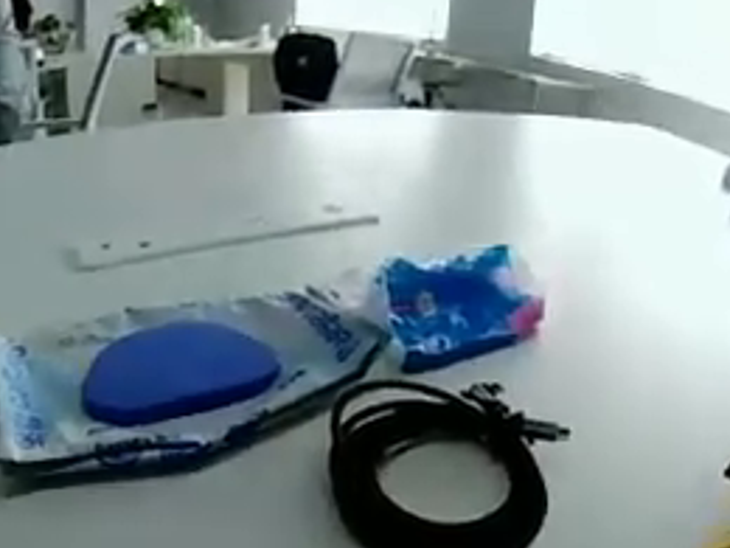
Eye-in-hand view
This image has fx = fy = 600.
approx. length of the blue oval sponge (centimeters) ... 11
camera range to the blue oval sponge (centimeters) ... 32
